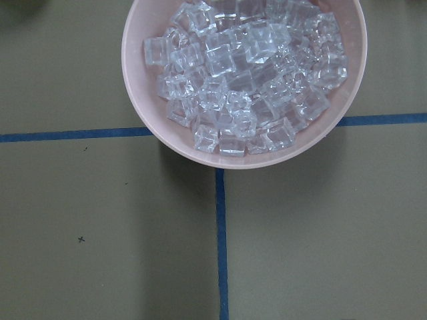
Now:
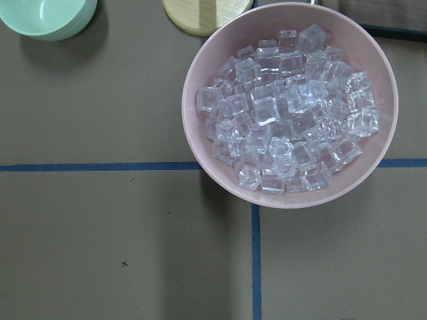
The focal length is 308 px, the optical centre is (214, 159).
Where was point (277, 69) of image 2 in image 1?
[235, 15]
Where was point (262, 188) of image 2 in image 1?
[220, 150]
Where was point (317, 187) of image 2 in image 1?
[281, 146]
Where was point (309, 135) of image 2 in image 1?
[270, 87]
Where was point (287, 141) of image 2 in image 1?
[246, 95]
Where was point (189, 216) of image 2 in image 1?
[149, 186]
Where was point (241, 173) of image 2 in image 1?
[196, 134]
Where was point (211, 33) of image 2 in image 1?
out of view
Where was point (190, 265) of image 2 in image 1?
[151, 238]
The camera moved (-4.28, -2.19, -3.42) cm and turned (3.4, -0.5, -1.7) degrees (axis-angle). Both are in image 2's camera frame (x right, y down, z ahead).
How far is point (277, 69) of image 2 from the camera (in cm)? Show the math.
Same point in image 1: (235, 15)
Lens distortion: small
Corrected for the turn = (235, 15) rotated by (-3.4, 0.5, 1.7) degrees = (241, 37)
Disparity in x = 241 - 277 = -36 px
Pixels from centre = 241 - 214 = 27 px
Depth = (focal length · move right - pixels from centre · move ahead) / disparity = (308 · (-4.28) - 27 · (-3.42)) / (-36) = (-1318.24 - (-92.34)) / (-36) = -1225.9 / (-36) = 34.1 cm
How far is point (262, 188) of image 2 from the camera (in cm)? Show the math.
Same point in image 1: (220, 150)
Lens distortion: small
Corrected for the turn = (220, 150) rotated by (-3.4, 0.5, 1.7) degrees = (223, 169)
Disparity in x = 223 - 262 = -39 px
Pixels from centre = 223 - 214 = 9 px
Depth = (focal length · move right - pixels from centre · move ahead) / disparity = (308 · (-4.28) - 9 · (-3.42)) / (-39) = (-1318.24 - (-30.78)) / (-39) = -1287.46 / (-39) = 33.0 cm
